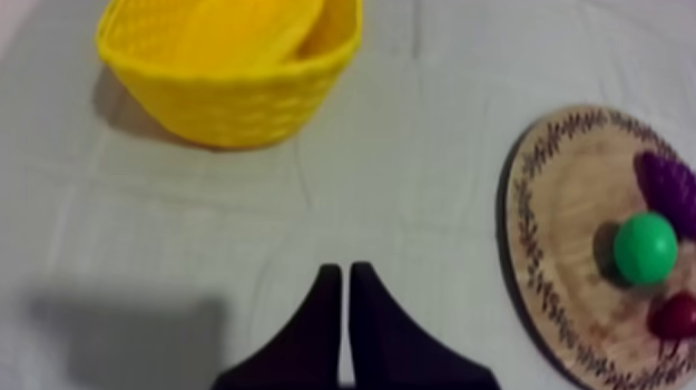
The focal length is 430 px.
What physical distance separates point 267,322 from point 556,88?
0.393 meters

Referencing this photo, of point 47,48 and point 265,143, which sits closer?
point 265,143

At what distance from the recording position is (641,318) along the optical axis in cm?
33.7

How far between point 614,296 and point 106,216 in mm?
459

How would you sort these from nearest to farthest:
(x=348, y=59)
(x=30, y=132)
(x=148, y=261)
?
(x=348, y=59), (x=148, y=261), (x=30, y=132)

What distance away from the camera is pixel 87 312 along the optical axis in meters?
0.280

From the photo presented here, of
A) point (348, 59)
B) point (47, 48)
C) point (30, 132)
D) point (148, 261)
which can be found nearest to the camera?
point (348, 59)

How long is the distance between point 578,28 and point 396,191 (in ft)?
1.257

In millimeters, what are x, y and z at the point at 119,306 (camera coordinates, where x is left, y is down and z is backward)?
(174, 85, -287)

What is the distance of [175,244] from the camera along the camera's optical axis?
315mm

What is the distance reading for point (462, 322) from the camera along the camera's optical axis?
1.053 ft

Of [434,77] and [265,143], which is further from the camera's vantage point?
[434,77]

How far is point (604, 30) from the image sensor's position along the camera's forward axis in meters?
0.511

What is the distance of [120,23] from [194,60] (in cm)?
10.5

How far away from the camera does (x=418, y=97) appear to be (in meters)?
0.406

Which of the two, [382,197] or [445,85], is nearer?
[382,197]

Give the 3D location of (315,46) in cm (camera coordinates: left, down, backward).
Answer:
(3.0, -13.9, -38.4)

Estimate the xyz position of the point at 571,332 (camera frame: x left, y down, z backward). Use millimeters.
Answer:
(-191, 116, -317)

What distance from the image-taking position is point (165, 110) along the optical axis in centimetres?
28.7

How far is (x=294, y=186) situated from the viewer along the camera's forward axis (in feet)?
1.149

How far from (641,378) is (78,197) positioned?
531 millimetres

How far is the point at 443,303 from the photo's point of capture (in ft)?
1.069

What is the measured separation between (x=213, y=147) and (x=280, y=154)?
0.058m
